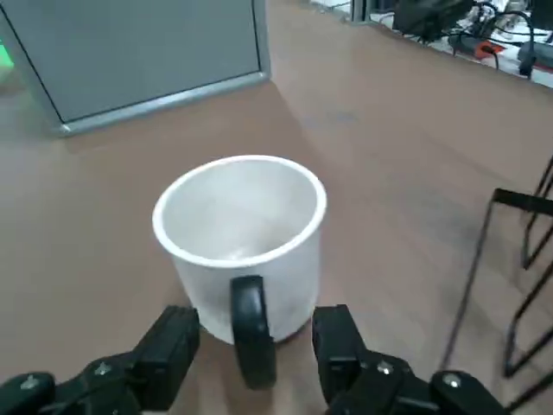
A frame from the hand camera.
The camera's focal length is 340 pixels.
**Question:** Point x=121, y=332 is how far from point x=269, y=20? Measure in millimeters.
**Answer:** 1000 millimetres.

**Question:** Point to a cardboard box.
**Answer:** No cardboard box in view.

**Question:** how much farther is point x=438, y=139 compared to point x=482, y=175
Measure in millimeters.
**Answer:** 59 millimetres.

